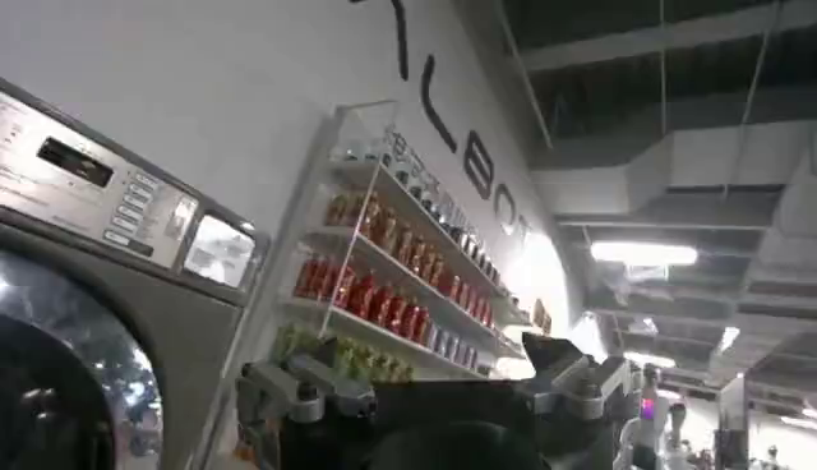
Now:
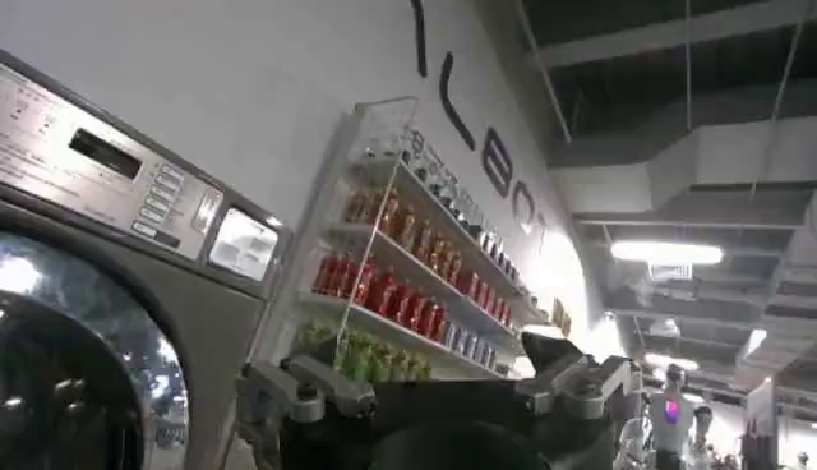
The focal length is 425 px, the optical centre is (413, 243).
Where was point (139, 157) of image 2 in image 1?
[111, 166]
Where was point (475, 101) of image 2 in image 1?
[456, 104]
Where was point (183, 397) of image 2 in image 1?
[157, 405]
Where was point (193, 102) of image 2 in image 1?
[170, 104]
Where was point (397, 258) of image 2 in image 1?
[378, 261]
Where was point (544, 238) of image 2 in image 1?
[525, 239]
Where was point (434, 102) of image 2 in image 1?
[415, 105]
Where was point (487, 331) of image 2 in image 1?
[468, 332]
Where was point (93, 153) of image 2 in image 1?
[63, 162]
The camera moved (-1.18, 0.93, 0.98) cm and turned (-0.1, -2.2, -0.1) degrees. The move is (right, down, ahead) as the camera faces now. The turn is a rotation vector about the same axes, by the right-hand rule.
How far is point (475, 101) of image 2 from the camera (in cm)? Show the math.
In image 1: (456, 104)
Lens distortion: small
With the camera's turn undone = (456, 104) rotated by (0.1, 2.2, 0.1) degrees = (473, 103)
Shift in x = 473 - 475 = -2 px, too small to triangulate
Depth by eye ≈ 334.3 cm
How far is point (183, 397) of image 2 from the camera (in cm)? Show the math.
In image 1: (157, 405)
Lens distortion: small
With the camera's turn undone = (157, 405) rotated by (0.1, 2.2, 0.1) degrees = (179, 400)
Shift in x = 179 - 183 = -4 px, too small to triangulate
Depth by eye ≈ 58.7 cm
